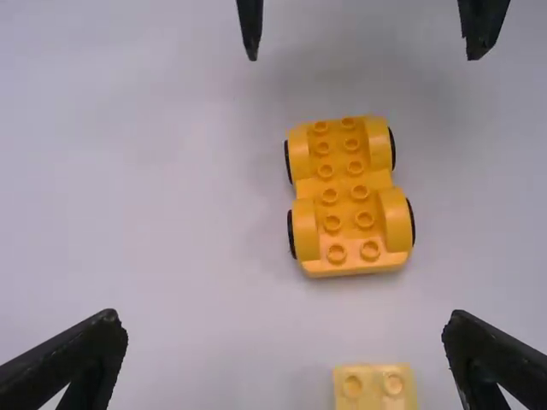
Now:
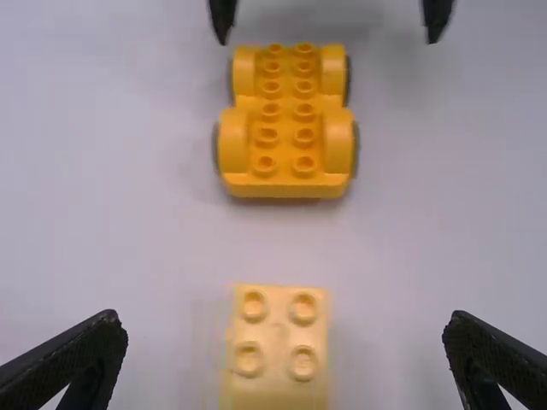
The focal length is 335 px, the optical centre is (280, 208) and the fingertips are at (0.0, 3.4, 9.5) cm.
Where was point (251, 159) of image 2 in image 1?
[323, 246]
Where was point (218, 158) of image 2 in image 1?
[294, 247]
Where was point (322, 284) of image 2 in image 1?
[402, 359]
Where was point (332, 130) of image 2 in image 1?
[390, 214]
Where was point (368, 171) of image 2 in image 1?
[423, 238]
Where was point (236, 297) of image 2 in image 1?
[336, 382]
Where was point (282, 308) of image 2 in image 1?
[376, 387]
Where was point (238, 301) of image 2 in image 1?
[338, 385]
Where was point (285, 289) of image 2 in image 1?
[375, 370]
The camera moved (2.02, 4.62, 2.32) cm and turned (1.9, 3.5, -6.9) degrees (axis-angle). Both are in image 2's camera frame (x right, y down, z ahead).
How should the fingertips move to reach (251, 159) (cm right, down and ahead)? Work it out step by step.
Match in image 1: (323, 246)
Lens distortion: small
With the camera's turn undone = (323, 246) rotated by (-1.9, -3.5, 6.9) degrees = (297, 261)
Disparity in y = 261 - 159 = 102 px
Pixels from centre = 261 - 208 = 53 px
Depth = (focal length × move down - pixels from centre × move ahead) / disparity = (335 × 4.62 - 53 × 2.32) / 102 = (1547.7 - 122.96) / 102 = 1424.74 / 102 = 14.0 cm
Right of the camera = (x - centre x) × depth / focal length = (251 - 280) × 14.0 / 335 = -1.2 cm
Down from the camera = (y - centre y) × depth / focal length = (159 - 208) × 14.0 / 335 = -2.0 cm
Offset = (right, down, depth) - fingertips = (-1.2, -2.0, 14.0) - (0.0, 3.4, 9.5) = (-1.2, -5.4, 4.5) cm
Between the fingers? no
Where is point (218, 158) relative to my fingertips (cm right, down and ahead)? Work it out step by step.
Match in image 1: (294, 247)
Lens distortion: small
With the camera's turn undone = (294, 247) rotated by (-1.9, -3.5, 6.9) degrees = (268, 258)
Disparity in y = 258 - 158 = 100 px
Pixels from centre = 258 - 208 = 50 px
Depth = (focal length × move down - pixels from centre × move ahead) / disparity = (335 × 4.62 - 50 × 2.32) / 100 = (1547.7 - 116) / 100 = 1431.7 / 100 = 14.3 cm
Right of the camera = (x - centre x) × depth / focal length = (218 - 280) × 14.3 / 335 = -2.6 cm
Down from the camera = (y - centre y) × depth / focal length = (158 - 208) × 14.3 / 335 = -2.1 cm
Offset = (right, down, depth) - fingertips = (-2.6, -2.1, 14.3) - (0.0, 3.4, 9.5) = (-2.6, -5.5, 4.8) cm
Between the fingers? no
